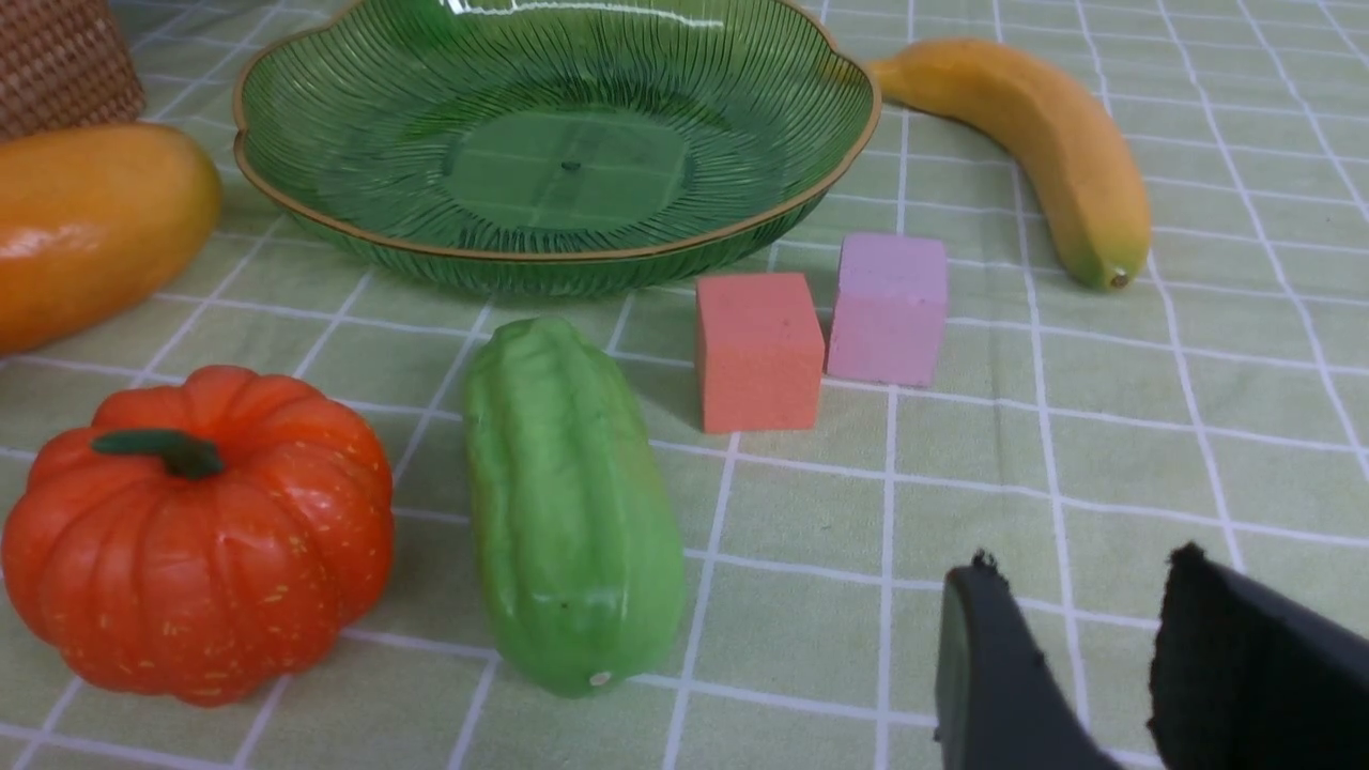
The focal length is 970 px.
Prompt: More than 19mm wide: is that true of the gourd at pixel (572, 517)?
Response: Yes.

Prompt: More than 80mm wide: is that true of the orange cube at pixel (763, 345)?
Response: No.

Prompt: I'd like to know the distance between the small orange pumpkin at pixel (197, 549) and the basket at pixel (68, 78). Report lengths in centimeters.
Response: 30.1

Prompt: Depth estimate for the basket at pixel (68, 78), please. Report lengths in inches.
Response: 15.7

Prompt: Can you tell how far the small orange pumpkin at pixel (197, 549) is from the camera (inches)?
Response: 7.9

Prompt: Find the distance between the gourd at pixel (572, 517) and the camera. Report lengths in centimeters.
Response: 22.3

